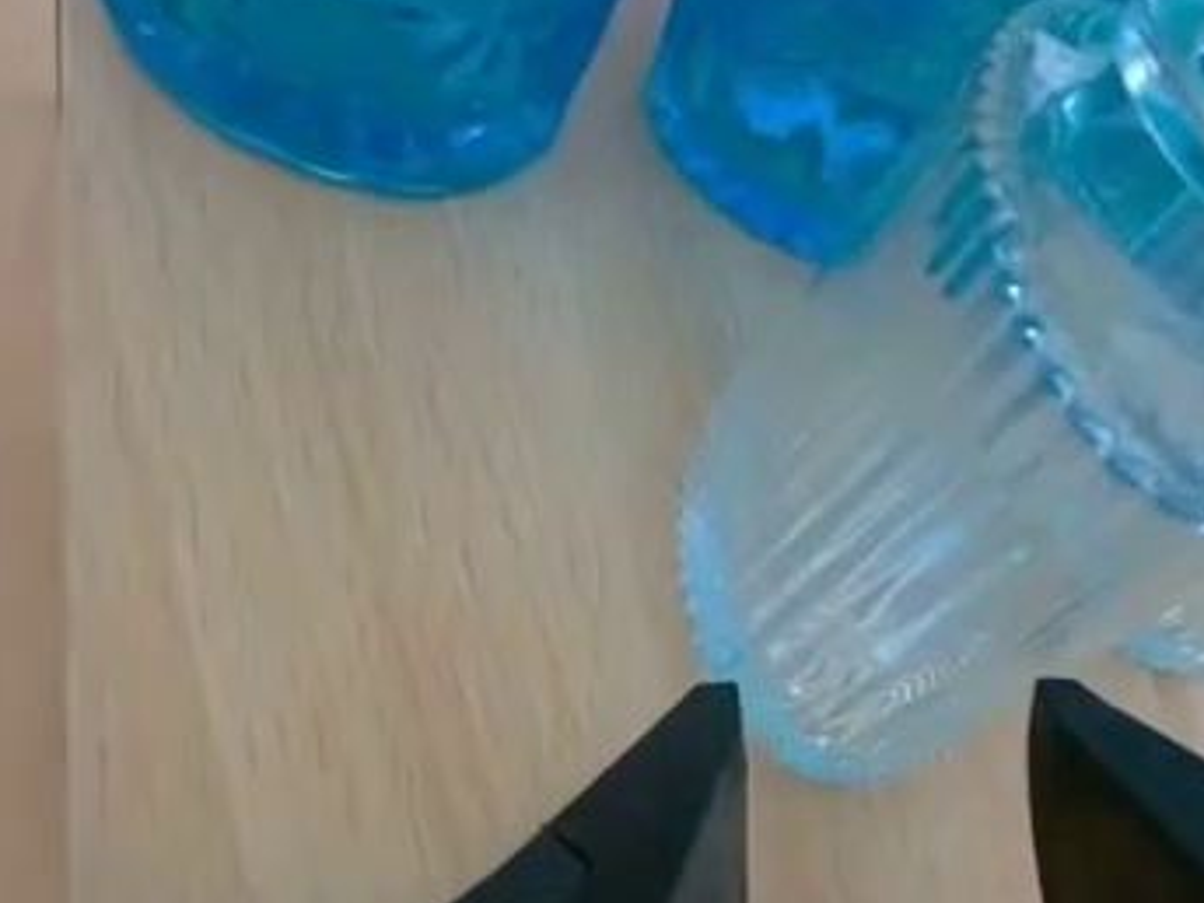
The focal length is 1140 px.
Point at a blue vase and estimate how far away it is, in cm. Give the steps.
Location: (372, 47)
Edges: (138, 59), (589, 59)
Span in the image = 589 − 138 = 451 px
Physical span ≈ 5.6 cm
Depth = focal length × physical span / span in the image = 1140 × 5.6 / 451 = 14.2 cm
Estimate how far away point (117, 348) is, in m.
0.122
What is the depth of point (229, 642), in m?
0.113
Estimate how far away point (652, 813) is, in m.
0.077
